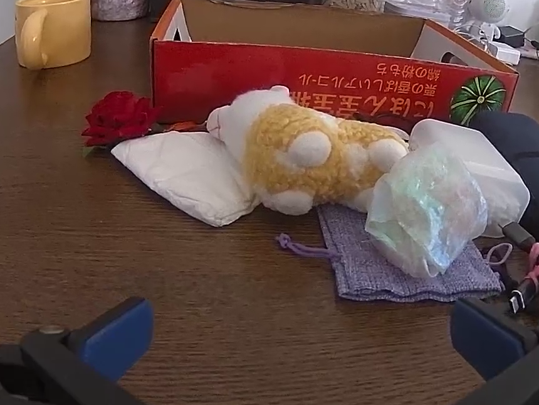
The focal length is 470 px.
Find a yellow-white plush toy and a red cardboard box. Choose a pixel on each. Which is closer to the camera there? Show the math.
Yellow-white plush toy: pixel (303, 158), depth ≈ 24.6 cm
Red cardboard box: pixel (341, 61), depth ≈ 36.3 cm
Comparison: 24.6 < 36.3
Closer to the camera: yellow-white plush toy
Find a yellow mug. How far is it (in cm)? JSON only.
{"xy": [52, 22], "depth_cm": 44.2}
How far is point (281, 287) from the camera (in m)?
0.231
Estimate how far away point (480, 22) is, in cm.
83.0
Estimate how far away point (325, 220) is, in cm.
27.8
